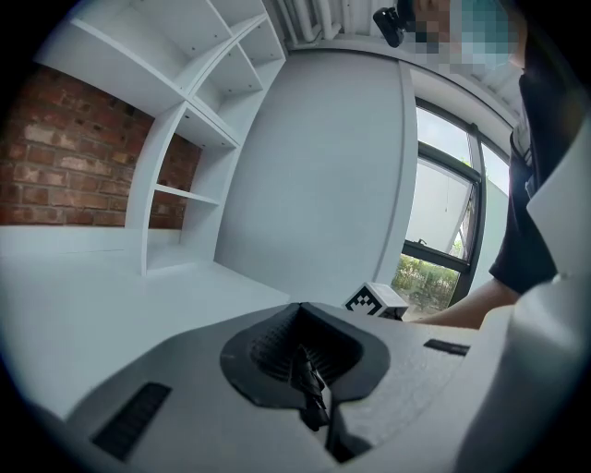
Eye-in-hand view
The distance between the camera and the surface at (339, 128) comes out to 0.726 m.
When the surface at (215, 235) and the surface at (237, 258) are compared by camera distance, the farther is the surface at (237, 258).
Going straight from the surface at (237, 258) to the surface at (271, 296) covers 0.518 m.
